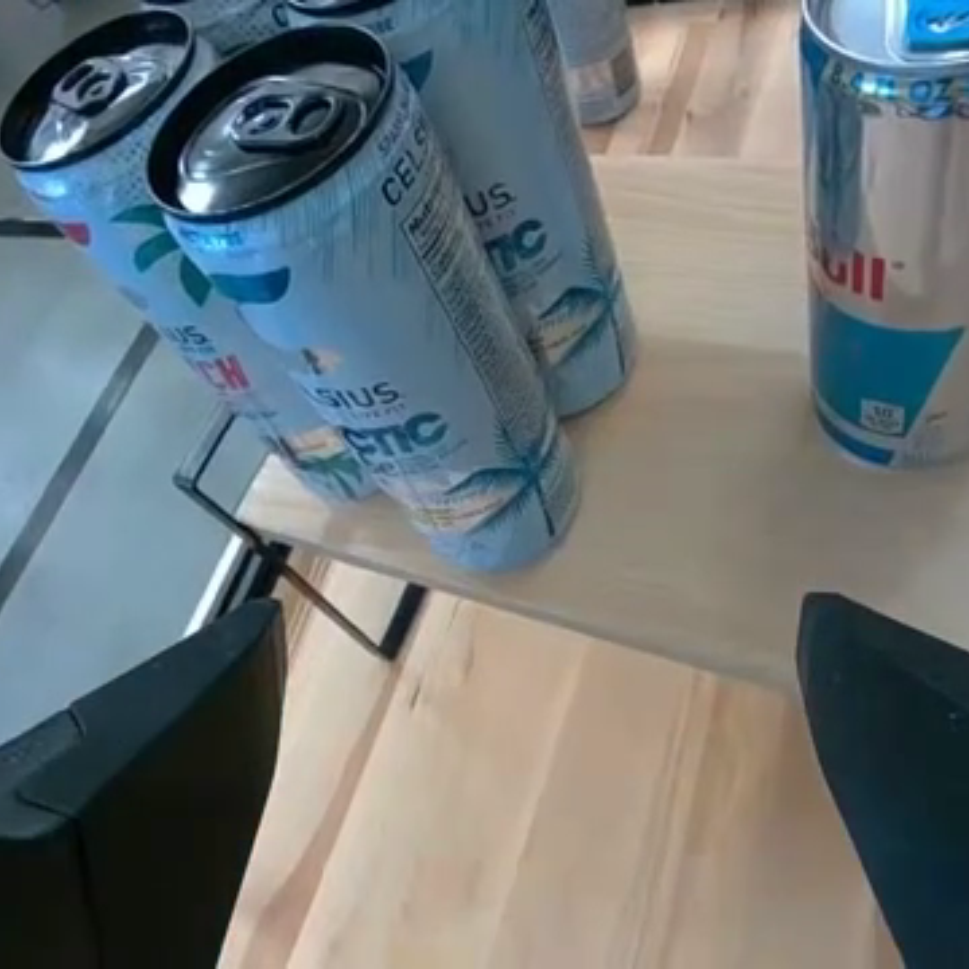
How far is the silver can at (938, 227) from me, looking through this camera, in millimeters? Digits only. 177
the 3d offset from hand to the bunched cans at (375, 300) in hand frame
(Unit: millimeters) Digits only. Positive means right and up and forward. -27, 32, 81
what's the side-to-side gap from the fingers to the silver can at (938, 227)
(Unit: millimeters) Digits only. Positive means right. 88
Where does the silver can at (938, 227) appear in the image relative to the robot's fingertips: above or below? above
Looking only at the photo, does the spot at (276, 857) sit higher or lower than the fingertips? lower
